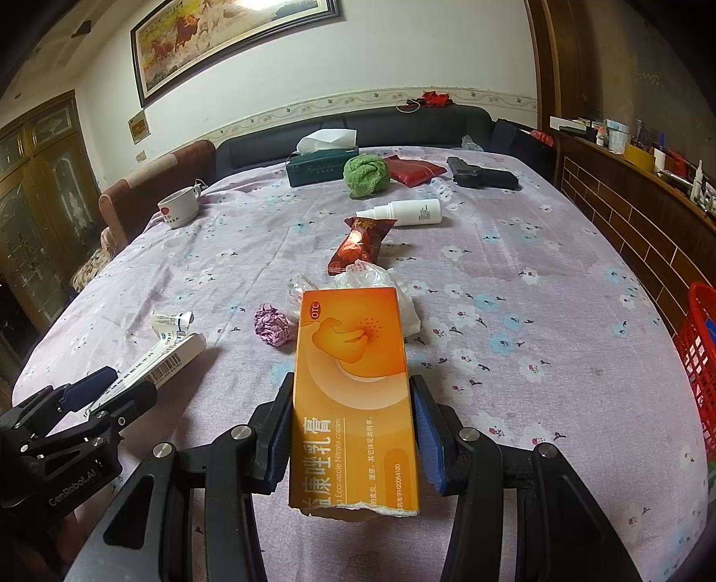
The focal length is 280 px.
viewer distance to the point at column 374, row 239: 24 cm
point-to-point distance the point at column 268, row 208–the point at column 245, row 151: 149 cm
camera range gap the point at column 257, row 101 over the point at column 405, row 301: 126 cm
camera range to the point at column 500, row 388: 15 cm
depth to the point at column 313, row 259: 28 cm
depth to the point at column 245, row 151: 150 cm
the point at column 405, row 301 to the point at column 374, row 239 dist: 9 cm
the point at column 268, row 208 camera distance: 43 cm
